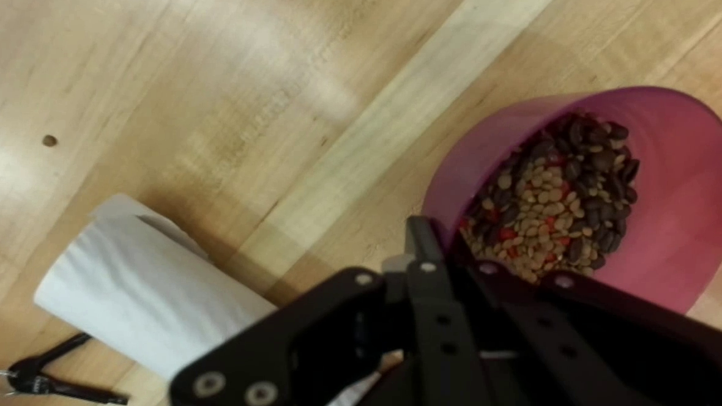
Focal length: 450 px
The depth of the purple bowl @ column 689, row 181 is 18.6 centimetres.
A straight line from the paper roll @ column 150, row 298 to the purple bowl @ column 689, row 181 would be 22.5 centimetres long.
In this image, the depth of the paper roll @ column 150, row 298 is roughly 18.3 centimetres.
